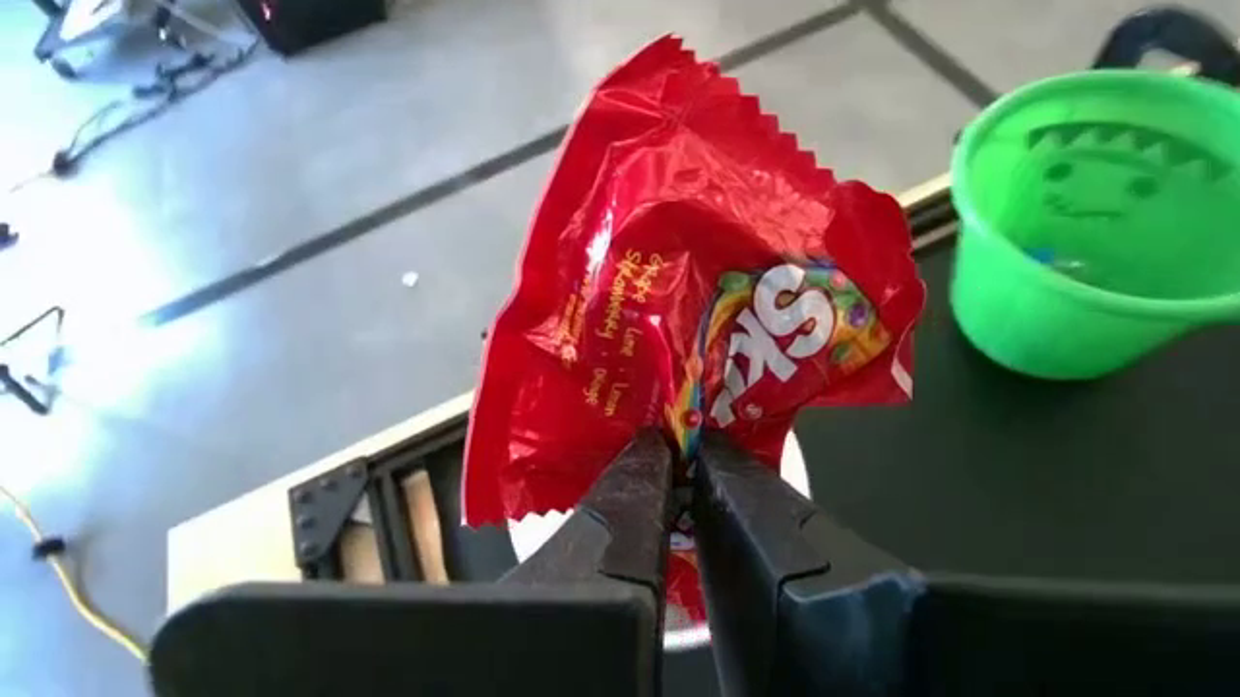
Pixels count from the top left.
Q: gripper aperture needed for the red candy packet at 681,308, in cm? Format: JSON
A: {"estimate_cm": 7.4}
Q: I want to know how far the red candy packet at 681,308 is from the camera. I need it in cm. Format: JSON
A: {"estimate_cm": 10.4}
